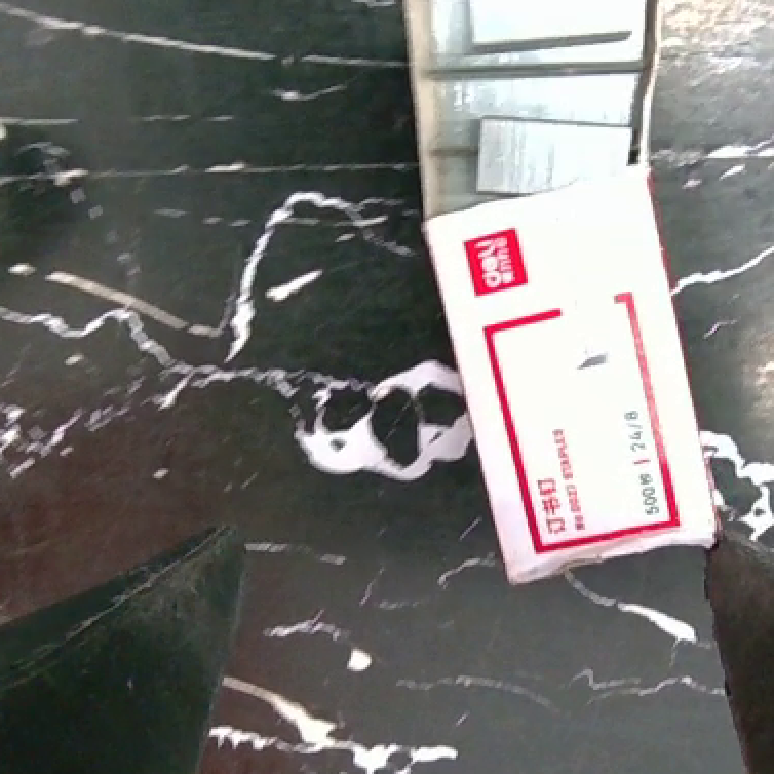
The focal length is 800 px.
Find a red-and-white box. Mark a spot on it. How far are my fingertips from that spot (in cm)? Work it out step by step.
Where the fingertips would meet: at (471, 551), depth ≈ 14.9 cm
Red-and-white box: at (553, 284), depth ≈ 14.0 cm
Ahead = object depth - fingertip depth = 14.0 - 14.9 = -0.9 cm
Right of the fingertips ≈ 1.4 cm
Down from the fingertips ≈ -4.8 cm
Total distance = √(ahead² + right² + down²) = √((-0.9)² + 1.4² + (-4.8)²) = 5.1 cm
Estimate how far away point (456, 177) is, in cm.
14.7
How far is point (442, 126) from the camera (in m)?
0.144
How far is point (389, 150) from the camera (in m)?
0.147
